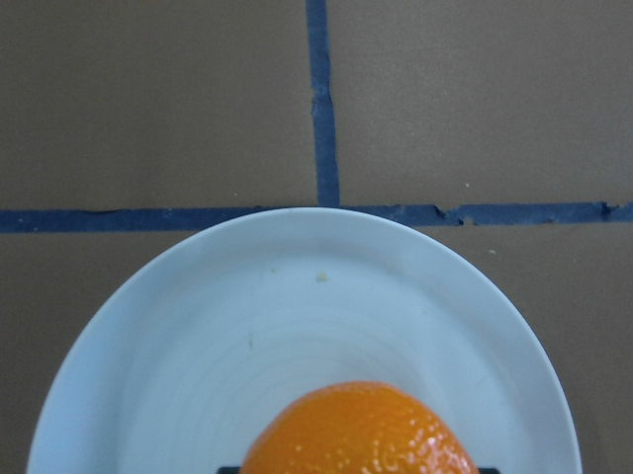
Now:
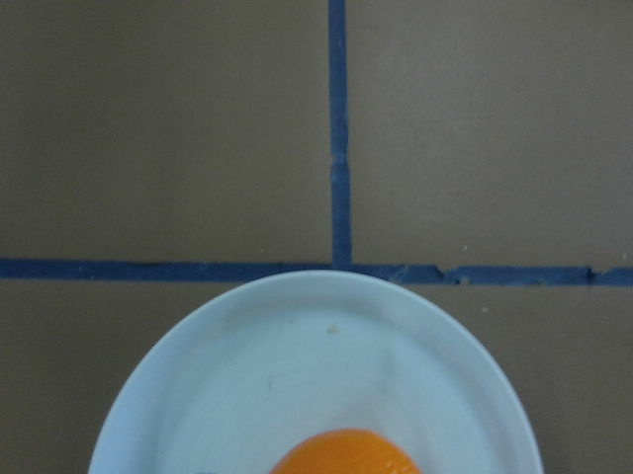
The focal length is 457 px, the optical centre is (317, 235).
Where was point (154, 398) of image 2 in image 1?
[112, 363]
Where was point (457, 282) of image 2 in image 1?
[460, 223]
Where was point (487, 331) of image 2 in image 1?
[496, 275]
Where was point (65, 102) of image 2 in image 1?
out of view
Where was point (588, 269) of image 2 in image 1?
[603, 204]
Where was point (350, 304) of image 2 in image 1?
[341, 247]
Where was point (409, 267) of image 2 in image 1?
[406, 207]
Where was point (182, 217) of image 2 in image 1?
[142, 159]
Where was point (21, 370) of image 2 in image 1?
out of view
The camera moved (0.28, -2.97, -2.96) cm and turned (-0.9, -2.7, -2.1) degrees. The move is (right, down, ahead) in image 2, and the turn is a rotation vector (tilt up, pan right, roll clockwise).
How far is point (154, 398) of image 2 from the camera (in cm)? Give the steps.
Same point in image 1: (112, 363)
Lens distortion: small
Corrected for the turn = (112, 363) rotated by (0.9, 2.7, 2.1) degrees = (134, 346)
Shift in y = 346 - 398 = -52 px
Pixels from centre = 346 - 235 = 111 px
Depth = (focal length * move down - pixels from centre * move ahead) / shift = (457 * (-2.97) - 111 * (-2.96)) / (-52) = (-1357.29 - (-328.56)) / (-52) = -1028.73 / (-52) = 19.8 cm
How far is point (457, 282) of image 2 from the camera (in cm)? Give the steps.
Same point in image 1: (460, 223)
Lens distortion: small
Corrected for the turn = (460, 223) rotated by (0.9, 2.7, 2.1) degrees = (485, 221)
Shift in y = 221 - 282 = -61 px
Pixels from centre = 221 - 235 = -14 px
Depth = (focal length * move down - pixels from centre * move ahead) / shift = (457 * (-2.97) - (-14) * (-2.96)) / (-61) = (-1357.29 - 41.44) / (-61) = -1398.73 / (-61) = 22.9 cm
